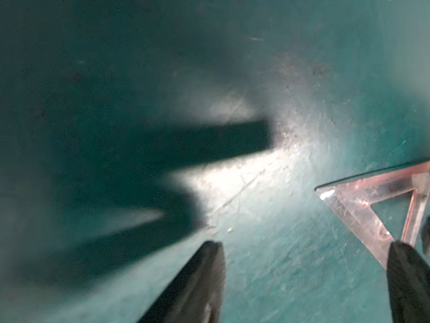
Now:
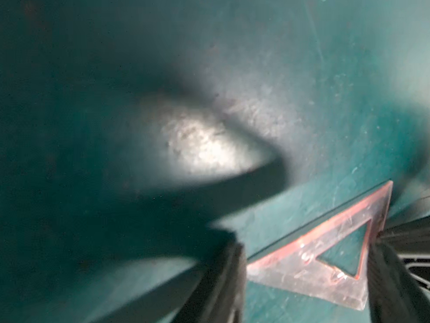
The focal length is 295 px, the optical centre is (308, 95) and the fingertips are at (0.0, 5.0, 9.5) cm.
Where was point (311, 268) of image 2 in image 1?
[366, 214]
